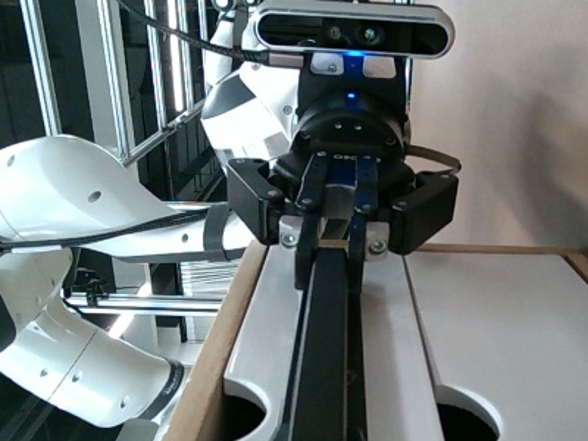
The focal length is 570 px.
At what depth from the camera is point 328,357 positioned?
0.554 ft

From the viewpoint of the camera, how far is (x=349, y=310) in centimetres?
22.9

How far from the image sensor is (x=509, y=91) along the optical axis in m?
0.50

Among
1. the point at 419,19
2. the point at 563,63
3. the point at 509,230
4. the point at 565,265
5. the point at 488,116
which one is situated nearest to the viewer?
the point at 419,19

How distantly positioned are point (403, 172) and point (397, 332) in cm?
9.8

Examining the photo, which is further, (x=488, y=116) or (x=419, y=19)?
(x=488, y=116)

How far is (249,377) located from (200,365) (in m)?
0.02

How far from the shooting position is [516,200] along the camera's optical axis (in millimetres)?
468

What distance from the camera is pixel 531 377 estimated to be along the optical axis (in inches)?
8.03

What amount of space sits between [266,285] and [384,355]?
0.08 meters

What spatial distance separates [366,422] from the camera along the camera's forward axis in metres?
0.17

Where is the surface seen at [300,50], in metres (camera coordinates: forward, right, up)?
(0.299, 0.004, 0.087)

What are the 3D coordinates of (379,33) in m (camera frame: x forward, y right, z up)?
(0.290, 0.044, 0.094)

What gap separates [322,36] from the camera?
0.29 m

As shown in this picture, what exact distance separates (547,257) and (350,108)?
0.481 feet

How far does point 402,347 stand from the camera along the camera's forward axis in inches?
8.84

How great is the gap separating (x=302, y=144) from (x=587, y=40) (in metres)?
0.19

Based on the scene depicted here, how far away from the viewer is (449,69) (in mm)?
803

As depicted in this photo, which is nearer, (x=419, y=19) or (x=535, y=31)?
(x=419, y=19)

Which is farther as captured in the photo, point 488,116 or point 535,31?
point 488,116

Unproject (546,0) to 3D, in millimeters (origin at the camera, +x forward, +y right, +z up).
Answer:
(414, 188, 164)

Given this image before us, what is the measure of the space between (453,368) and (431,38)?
0.550 ft

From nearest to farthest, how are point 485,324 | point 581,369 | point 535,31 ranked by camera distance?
1. point 581,369
2. point 485,324
3. point 535,31
